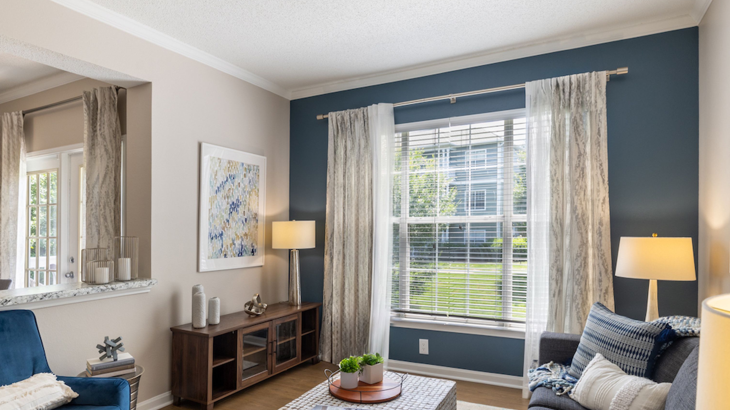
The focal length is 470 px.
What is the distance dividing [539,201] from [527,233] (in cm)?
26

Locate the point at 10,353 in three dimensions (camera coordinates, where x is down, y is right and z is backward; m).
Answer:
(0.74, -1.77, -2.19)

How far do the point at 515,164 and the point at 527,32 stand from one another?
101cm

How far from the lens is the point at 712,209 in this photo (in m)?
2.97

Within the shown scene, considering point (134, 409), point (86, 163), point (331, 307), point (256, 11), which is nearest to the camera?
point (134, 409)

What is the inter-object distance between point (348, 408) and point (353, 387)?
0.73ft

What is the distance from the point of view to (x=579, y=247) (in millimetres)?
3507

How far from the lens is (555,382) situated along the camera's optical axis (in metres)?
2.48

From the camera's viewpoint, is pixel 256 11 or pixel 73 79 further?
pixel 73 79

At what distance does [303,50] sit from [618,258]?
2.72 meters

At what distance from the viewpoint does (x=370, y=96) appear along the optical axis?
14.9ft

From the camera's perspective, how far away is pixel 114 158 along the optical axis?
12.0 ft

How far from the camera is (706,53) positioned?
3.13m

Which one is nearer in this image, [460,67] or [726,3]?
[726,3]

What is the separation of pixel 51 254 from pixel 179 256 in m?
1.82

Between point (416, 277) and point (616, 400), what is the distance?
226 cm

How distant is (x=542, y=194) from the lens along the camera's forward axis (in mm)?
3673

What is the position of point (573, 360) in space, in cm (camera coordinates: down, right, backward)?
(85, 112, -262)

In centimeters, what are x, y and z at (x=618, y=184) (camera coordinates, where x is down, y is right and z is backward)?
(-15, 183, -353)

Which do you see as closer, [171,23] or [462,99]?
[171,23]

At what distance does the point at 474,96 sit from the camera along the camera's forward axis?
4.07 m

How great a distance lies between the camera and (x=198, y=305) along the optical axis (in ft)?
11.0

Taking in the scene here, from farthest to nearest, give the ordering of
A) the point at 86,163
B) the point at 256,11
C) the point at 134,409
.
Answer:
the point at 86,163, the point at 256,11, the point at 134,409
